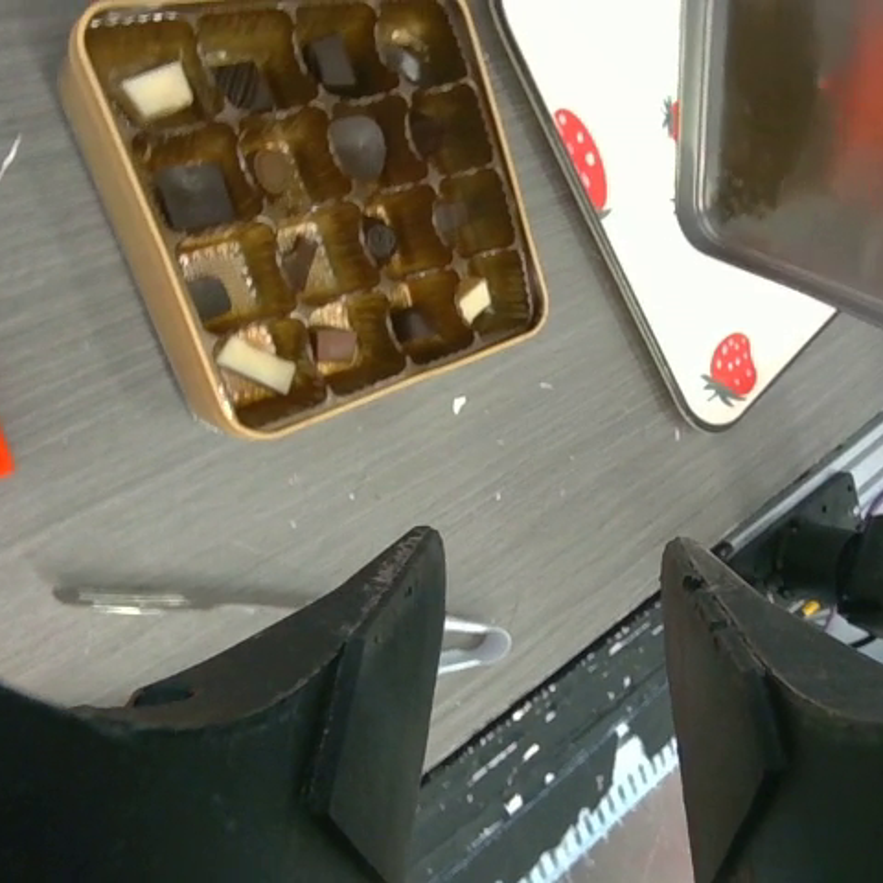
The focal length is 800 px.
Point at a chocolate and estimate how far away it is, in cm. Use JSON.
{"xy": [192, 184], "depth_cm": 34.9}
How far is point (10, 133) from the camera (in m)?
0.329
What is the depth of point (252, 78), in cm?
36.2
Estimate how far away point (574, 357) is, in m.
0.522
